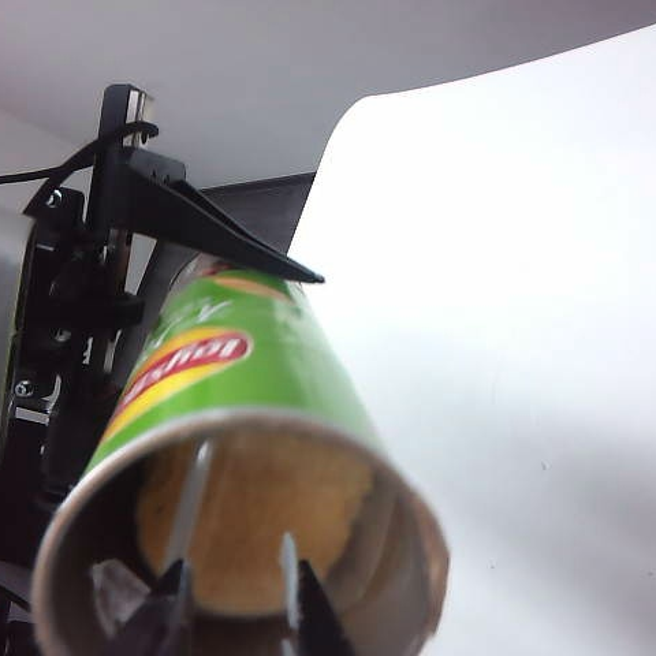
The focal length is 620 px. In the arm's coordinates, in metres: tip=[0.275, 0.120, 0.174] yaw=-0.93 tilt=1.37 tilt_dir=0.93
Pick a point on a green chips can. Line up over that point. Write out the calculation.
Green chips can: pixel (196, 513)
Spot straight below the gripper: (437, 617)
Offset right in the picture: about -0.033 m
Offset up in the picture: about 0.021 m
Picture right, in the arm's axes = (cos(yaw), sin(yaw)) = (cos(-0.93), sin(-0.93)) = (0.598, -0.802)
Picture up, in the arm's axes = (-sin(yaw), cos(yaw)) = (0.802, 0.598)
Move = offset right * picture right + offset up * picture up = -0.033 * (0.598, -0.802) + 0.021 * (0.802, 0.598) = (-0.003, 0.039) m
New position = tip + move = (0.275, 0.120) + (-0.003, 0.039) = (0.272, 0.159) m
Length of the move = sqrt((-0.003)^2 + 0.039^2) = 0.039 m
Lined up before moving (within 0.02 m)? 0.039 >= 0.02, so no
